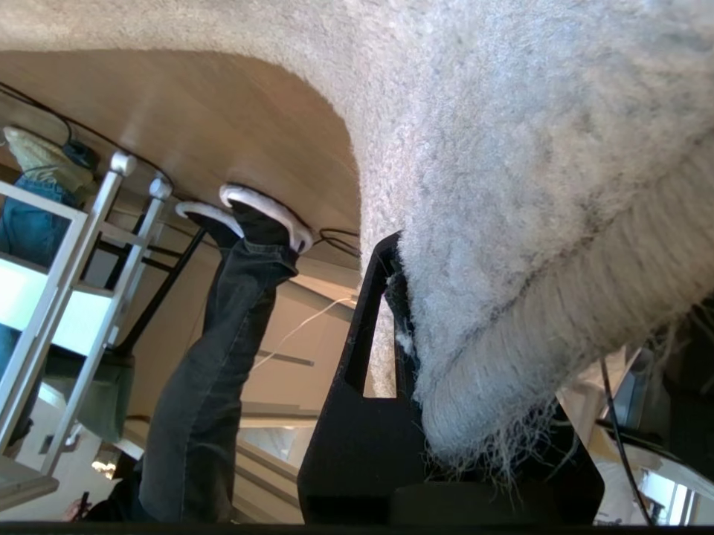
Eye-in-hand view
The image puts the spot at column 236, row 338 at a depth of 1.06 meters.
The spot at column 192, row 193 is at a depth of 1.21 meters.
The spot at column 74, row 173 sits 1.24 meters from the camera.
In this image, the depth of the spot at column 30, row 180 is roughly 1.23 meters.
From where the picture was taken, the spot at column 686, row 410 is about 0.42 meters away.
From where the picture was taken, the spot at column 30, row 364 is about 0.95 meters away.
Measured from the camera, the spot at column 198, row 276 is 1.78 meters away.
